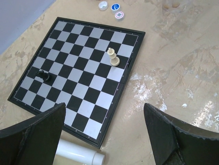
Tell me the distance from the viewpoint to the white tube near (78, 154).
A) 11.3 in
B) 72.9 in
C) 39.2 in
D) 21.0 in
A
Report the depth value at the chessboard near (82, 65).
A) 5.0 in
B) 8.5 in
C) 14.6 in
C
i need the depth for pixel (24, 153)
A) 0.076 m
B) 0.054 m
A
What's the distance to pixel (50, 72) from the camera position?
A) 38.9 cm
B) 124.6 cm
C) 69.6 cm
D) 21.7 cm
A
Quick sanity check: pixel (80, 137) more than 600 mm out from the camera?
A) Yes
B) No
B
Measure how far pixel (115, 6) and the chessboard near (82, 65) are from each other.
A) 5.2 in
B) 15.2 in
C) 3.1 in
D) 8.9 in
D
